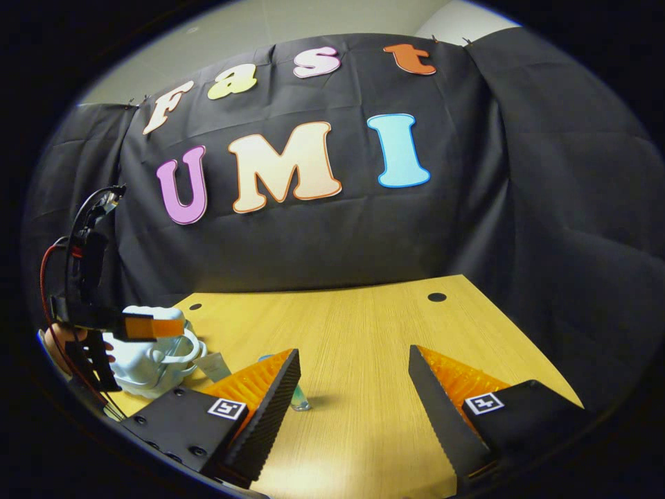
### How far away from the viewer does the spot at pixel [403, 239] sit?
70.6 cm

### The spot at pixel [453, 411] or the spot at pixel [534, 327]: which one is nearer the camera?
the spot at pixel [453, 411]

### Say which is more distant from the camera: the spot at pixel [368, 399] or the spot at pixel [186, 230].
the spot at pixel [186, 230]

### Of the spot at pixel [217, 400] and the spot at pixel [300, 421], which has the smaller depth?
the spot at pixel [217, 400]

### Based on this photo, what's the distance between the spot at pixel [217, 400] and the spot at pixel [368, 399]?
32.5 cm

